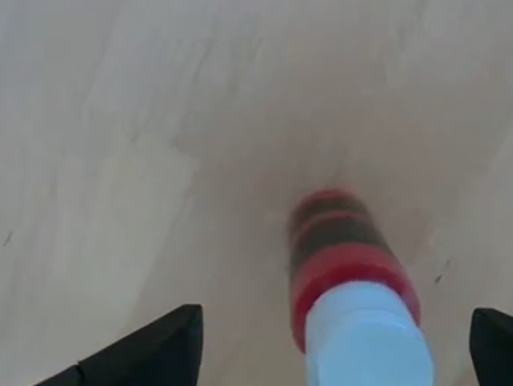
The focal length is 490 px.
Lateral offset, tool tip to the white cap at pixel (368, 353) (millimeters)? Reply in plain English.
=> 6mm to the right to line up with the white cap at pixel (368, 353).
